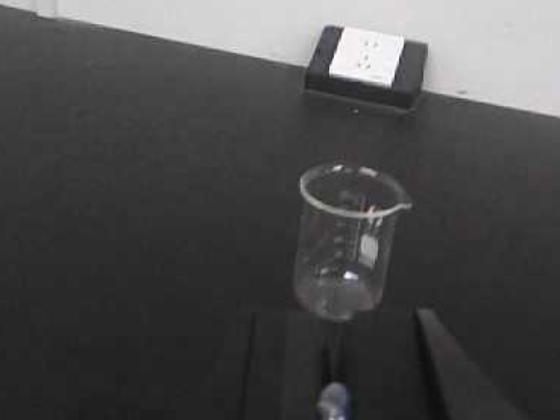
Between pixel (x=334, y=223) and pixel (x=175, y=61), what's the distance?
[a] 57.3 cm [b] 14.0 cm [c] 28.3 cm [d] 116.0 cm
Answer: [a]
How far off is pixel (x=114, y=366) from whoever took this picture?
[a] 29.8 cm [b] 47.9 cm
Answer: [b]
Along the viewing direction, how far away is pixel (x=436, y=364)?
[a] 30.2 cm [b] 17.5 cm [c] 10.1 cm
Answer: [c]
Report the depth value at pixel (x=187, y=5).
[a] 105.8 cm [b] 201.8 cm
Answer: [a]
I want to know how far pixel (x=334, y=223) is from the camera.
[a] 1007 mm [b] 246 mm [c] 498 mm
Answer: [c]
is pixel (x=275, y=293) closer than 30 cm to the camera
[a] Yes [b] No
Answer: [b]
